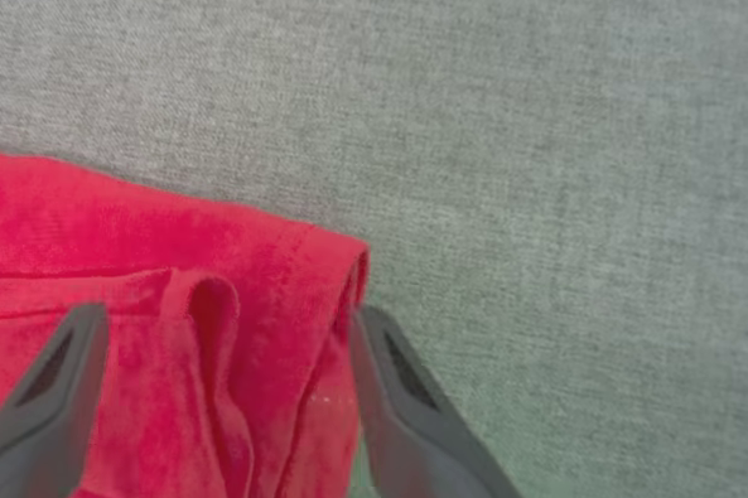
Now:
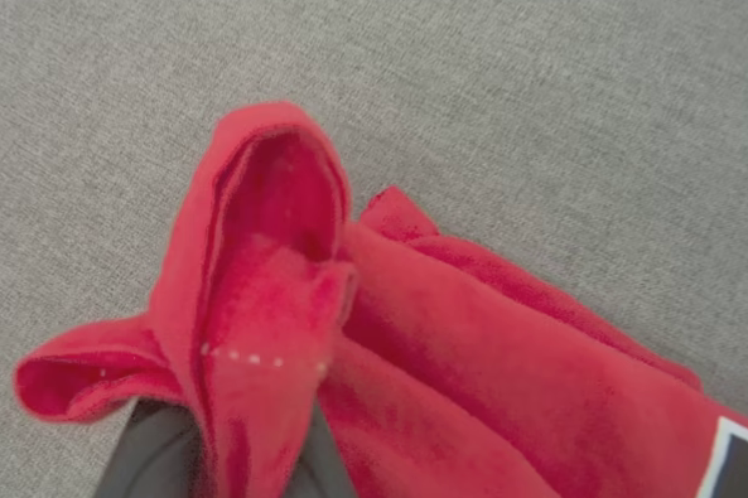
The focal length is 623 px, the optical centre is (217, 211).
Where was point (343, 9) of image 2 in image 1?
out of view
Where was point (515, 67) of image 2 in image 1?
out of view
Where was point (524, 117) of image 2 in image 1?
out of view
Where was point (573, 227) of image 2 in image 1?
out of view
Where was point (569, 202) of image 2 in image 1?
out of view
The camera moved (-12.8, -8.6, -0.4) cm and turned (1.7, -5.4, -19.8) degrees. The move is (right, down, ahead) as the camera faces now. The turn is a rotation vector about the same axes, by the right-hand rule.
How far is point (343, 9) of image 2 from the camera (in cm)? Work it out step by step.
Match in image 1: out of view, so can't triangulate
Estimated depth ~ 21.6 cm
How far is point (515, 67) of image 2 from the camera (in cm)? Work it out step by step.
Match in image 1: out of view, so can't triangulate
Estimated depth ~ 20.1 cm
